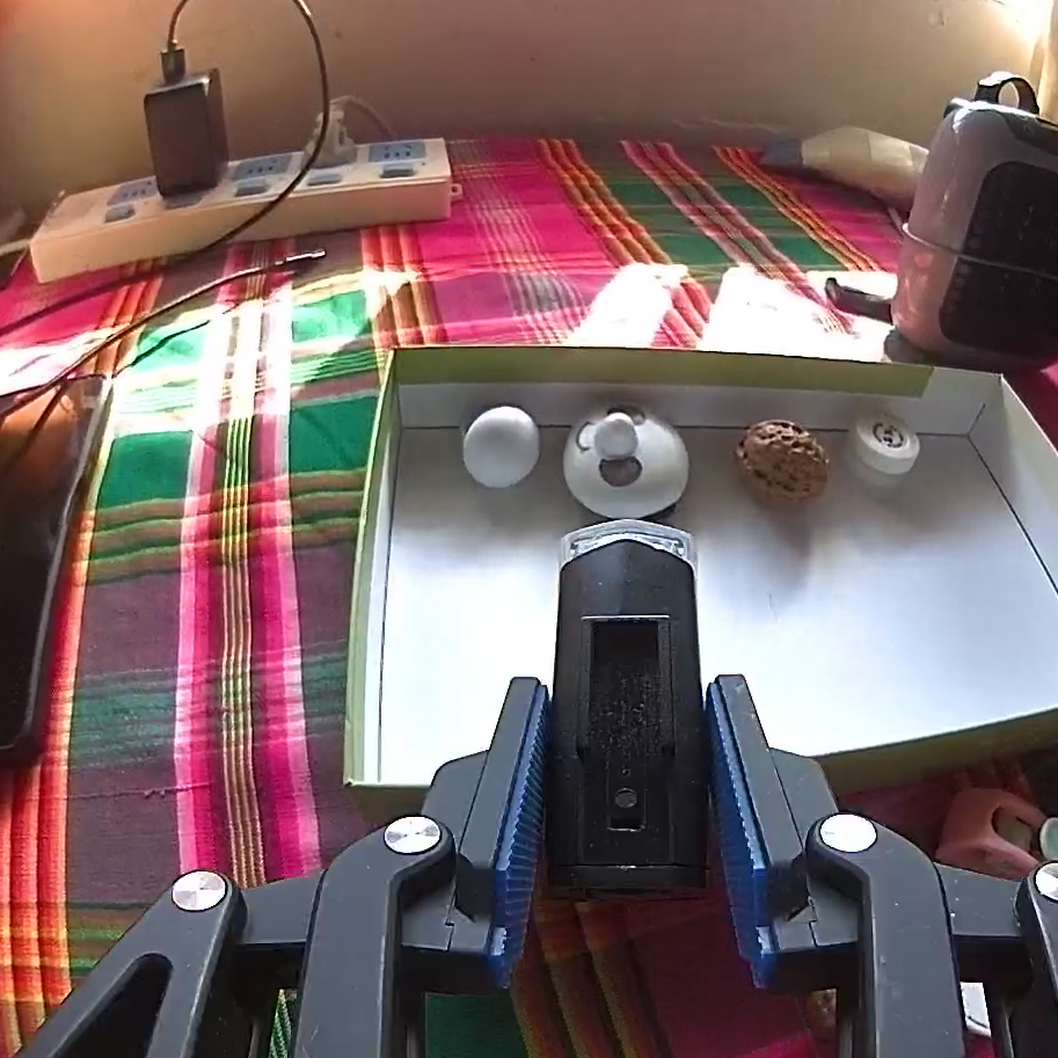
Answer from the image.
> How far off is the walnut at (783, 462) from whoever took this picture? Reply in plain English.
The walnut at (783, 462) sits 224 millimetres from the camera.
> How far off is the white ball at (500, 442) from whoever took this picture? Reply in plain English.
The white ball at (500, 442) sits 220 millimetres from the camera.
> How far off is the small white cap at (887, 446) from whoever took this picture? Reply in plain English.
The small white cap at (887, 446) sits 245 millimetres from the camera.
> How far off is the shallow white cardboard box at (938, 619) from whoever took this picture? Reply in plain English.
The shallow white cardboard box at (938, 619) sits 219 millimetres from the camera.
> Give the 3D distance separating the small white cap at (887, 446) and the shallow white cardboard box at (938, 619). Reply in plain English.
The straight-line distance between the small white cap at (887, 446) and the shallow white cardboard box at (938, 619) is 65 millimetres.
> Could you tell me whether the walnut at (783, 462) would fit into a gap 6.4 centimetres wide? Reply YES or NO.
YES
